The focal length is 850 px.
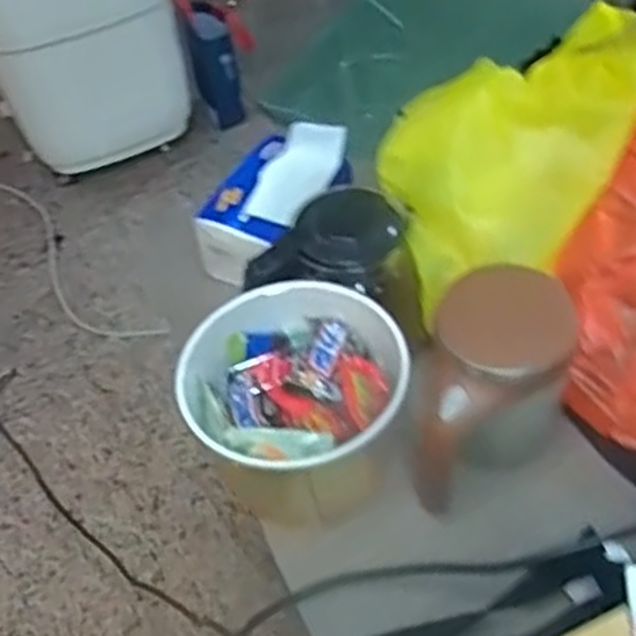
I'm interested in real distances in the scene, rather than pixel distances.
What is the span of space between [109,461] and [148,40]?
0.712m

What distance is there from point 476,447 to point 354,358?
0.115m

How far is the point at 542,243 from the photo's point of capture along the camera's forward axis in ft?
2.040

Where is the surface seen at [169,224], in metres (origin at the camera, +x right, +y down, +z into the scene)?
(-0.269, -0.169, 1.552)

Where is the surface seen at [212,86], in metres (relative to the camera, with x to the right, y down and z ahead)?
(-0.204, -0.449, 1.656)

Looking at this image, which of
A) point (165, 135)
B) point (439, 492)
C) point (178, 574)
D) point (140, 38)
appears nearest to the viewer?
point (439, 492)

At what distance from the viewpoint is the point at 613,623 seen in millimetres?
366

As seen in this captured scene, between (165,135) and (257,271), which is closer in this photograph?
(257,271)

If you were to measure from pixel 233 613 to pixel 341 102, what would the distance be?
1.134 metres

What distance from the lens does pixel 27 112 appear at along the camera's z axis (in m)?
1.472

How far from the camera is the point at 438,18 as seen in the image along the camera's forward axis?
1854 mm

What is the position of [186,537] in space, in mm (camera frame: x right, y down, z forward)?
(-184, 308, 1199)

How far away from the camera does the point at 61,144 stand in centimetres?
155.1

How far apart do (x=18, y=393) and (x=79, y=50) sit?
0.575m

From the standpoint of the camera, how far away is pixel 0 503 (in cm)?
125.5

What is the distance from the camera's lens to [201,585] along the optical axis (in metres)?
1.158

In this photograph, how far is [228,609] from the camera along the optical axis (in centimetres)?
113.1

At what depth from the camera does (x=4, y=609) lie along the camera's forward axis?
3.772 ft

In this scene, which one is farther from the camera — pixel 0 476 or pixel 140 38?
pixel 140 38

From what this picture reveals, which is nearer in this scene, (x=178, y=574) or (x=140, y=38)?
(x=178, y=574)

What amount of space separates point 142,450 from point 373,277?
0.772 m

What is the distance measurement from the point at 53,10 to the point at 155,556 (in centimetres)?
86.5

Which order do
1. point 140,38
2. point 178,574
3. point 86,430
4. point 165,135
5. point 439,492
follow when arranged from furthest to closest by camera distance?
point 165,135 > point 140,38 > point 86,430 > point 178,574 > point 439,492
